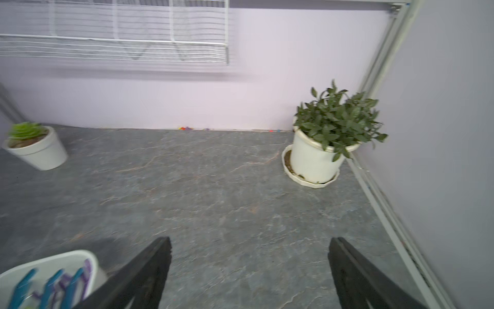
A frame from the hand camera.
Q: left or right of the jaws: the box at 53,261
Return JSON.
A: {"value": "left"}
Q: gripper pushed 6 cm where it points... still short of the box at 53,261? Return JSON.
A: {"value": true}
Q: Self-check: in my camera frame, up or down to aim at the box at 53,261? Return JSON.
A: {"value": "down"}
